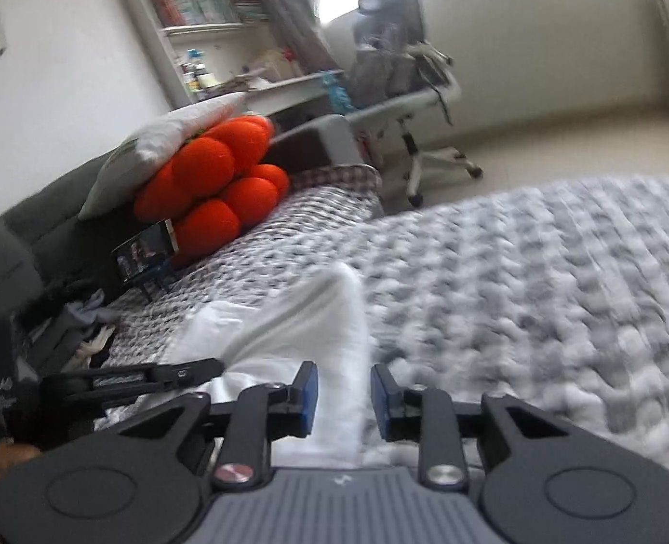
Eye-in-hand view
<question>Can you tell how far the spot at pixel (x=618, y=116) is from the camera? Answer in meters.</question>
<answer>1.485 m.</answer>
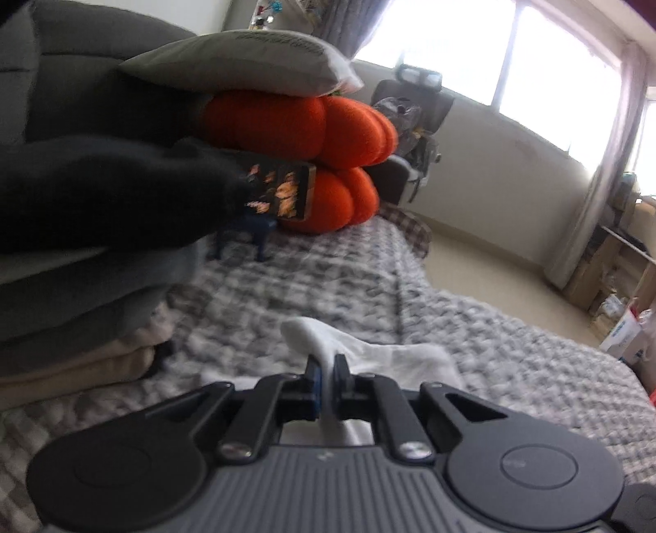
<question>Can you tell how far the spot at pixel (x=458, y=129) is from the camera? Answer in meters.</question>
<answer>1.847 m.</answer>
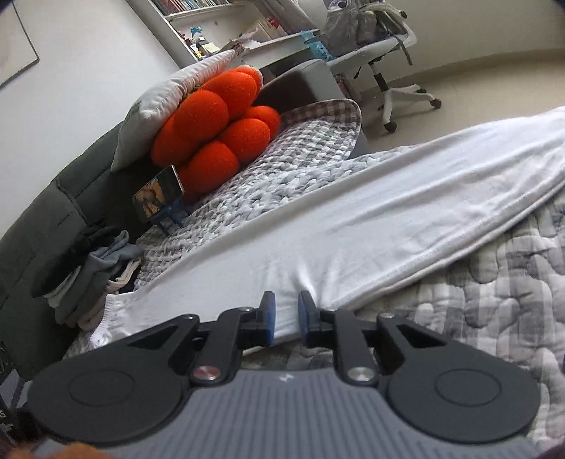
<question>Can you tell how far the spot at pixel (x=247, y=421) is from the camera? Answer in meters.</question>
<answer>0.042 m.</answer>
